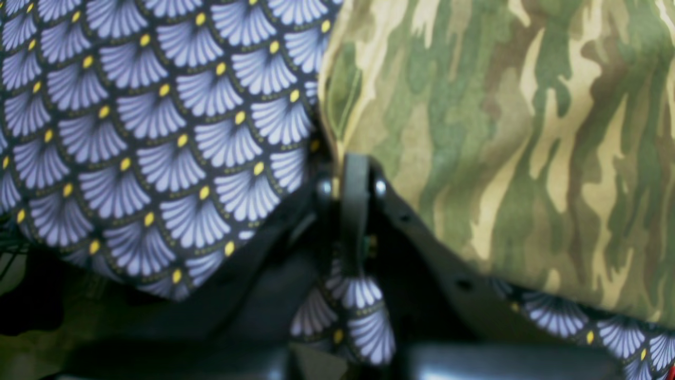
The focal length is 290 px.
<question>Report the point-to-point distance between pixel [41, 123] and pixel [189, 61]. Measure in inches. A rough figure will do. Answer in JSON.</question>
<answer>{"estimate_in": 3}</answer>
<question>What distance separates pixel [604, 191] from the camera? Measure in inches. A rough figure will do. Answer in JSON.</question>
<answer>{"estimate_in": 5}</answer>
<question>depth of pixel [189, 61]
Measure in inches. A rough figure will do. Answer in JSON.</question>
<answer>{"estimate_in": 6}</answer>
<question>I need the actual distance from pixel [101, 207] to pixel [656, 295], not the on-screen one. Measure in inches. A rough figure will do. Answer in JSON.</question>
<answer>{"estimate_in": 11}</answer>
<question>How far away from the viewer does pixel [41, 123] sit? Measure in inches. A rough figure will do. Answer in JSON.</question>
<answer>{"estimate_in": 5}</answer>
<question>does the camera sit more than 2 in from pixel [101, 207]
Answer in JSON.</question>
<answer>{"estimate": true}</answer>
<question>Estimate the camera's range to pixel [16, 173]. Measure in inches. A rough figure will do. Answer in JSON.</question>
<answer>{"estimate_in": 5}</answer>
